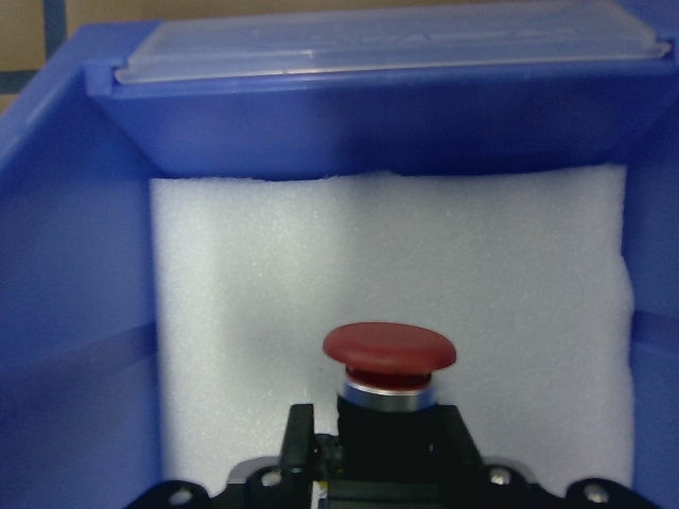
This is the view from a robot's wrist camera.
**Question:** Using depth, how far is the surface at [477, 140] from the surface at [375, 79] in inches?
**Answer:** 1.8

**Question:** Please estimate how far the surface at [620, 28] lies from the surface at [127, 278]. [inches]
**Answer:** 6.8

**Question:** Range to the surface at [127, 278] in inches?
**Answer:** 6.5

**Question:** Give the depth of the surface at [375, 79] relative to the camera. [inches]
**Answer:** 5.6

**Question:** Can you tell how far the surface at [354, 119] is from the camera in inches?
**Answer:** 6.1

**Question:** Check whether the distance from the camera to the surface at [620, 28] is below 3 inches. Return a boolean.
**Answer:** False

